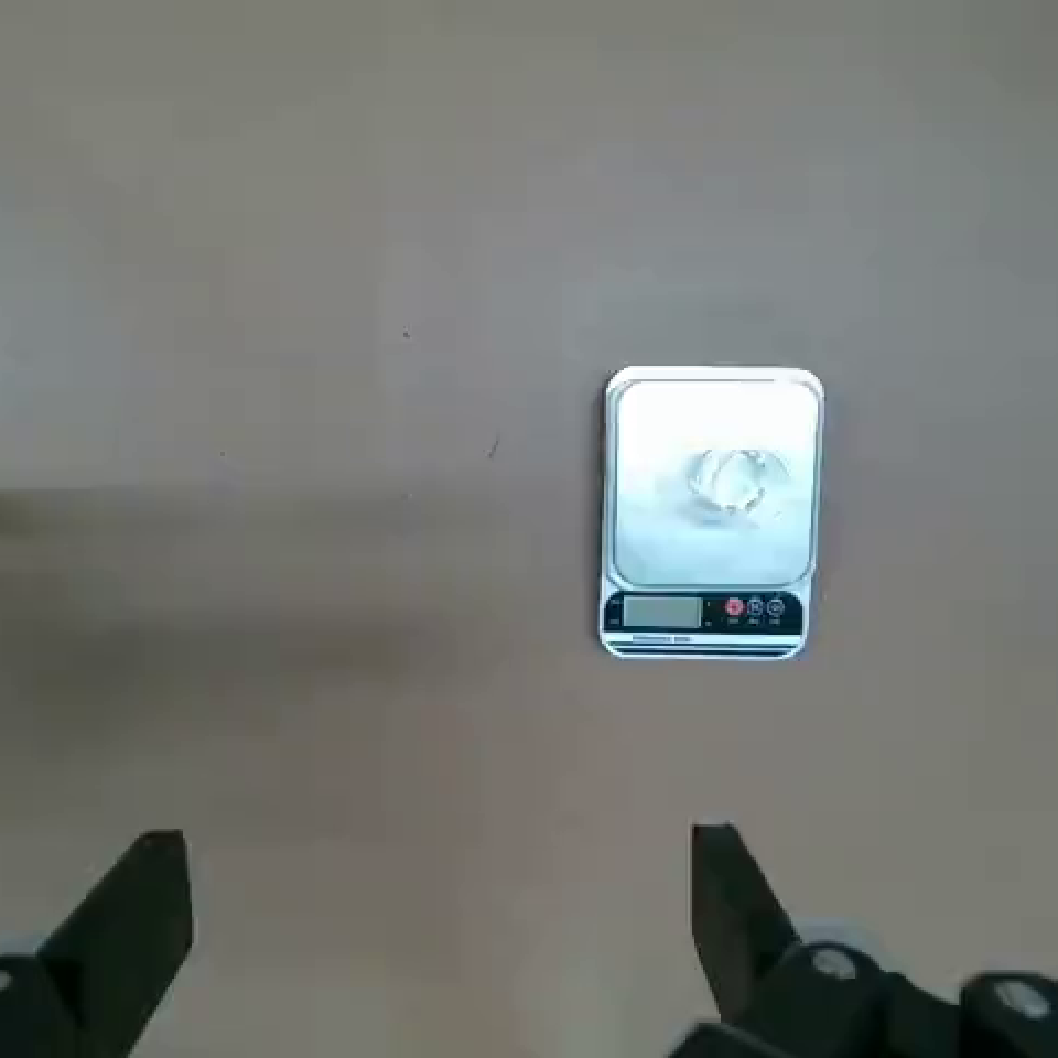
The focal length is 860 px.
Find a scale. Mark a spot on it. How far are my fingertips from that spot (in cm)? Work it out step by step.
Where the fingertips would meet: pixel (447, 832), depth ≈ 15.6 cm
Scale: pixel (708, 446), depth ≈ 56.8 cm
Forward = object depth − fingertip depth = 56.8 − 15.6 = 41.2 cm
Right of the fingertips ≈ 15.1 cm
Down from the fingertips ≈ -11.2 cm
Total distance = √(forward² + right² + down²) = √(41.2² + 15.1² + (-11.2)²) = 45.3 cm
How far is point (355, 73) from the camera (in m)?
0.57
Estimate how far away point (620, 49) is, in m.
0.56
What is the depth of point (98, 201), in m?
0.58
